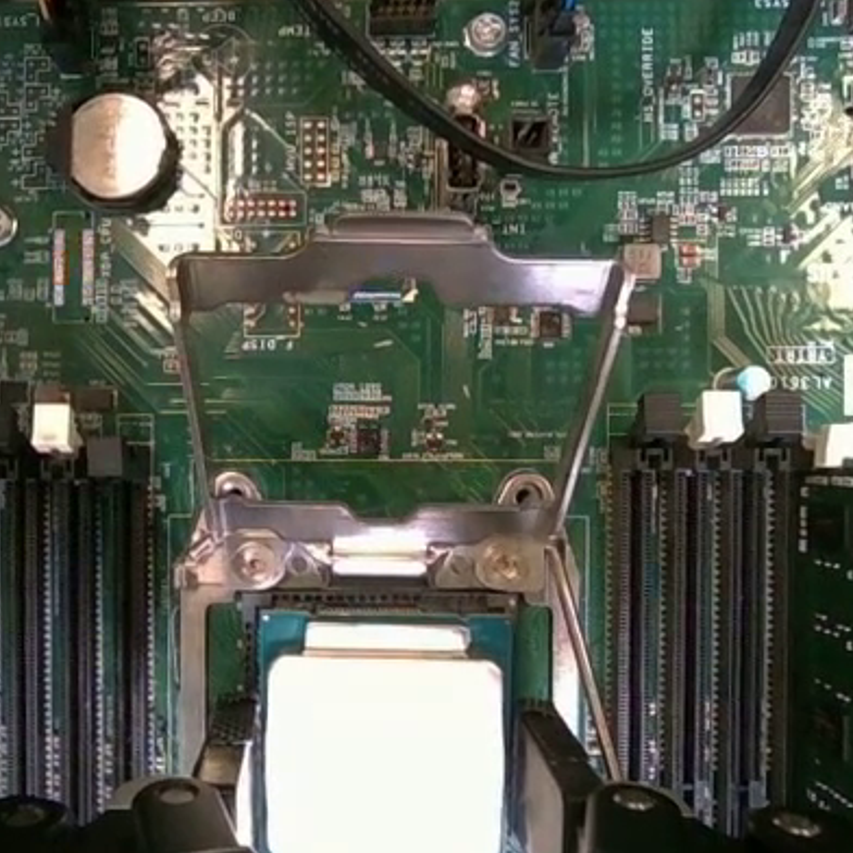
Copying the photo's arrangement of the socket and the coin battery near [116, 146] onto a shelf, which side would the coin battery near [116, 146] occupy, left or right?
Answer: left
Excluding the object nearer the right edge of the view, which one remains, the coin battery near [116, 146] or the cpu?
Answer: the coin battery
